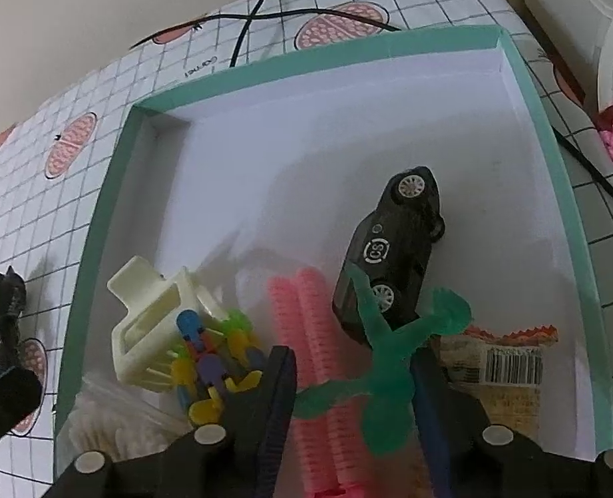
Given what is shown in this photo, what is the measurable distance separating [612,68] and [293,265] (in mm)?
185

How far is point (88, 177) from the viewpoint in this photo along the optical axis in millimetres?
287

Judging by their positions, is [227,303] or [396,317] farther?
[227,303]

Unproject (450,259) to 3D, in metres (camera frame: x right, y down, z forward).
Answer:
(0.059, 0.005, 0.161)

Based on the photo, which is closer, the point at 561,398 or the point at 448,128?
the point at 561,398

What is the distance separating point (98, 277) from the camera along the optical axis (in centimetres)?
20.2

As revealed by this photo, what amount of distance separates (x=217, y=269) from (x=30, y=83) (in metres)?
0.449

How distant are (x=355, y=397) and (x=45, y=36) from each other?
508 millimetres

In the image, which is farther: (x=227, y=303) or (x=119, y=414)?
(x=227, y=303)

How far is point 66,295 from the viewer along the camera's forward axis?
0.241 metres

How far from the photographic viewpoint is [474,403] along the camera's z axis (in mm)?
88

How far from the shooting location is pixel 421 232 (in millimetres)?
148

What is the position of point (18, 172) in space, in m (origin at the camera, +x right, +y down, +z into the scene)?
(-0.306, -0.079, 0.349)

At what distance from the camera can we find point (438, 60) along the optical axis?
19.7 cm

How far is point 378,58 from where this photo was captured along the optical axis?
0.205m

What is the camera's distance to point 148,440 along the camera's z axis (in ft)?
0.448

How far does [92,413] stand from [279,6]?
318 millimetres
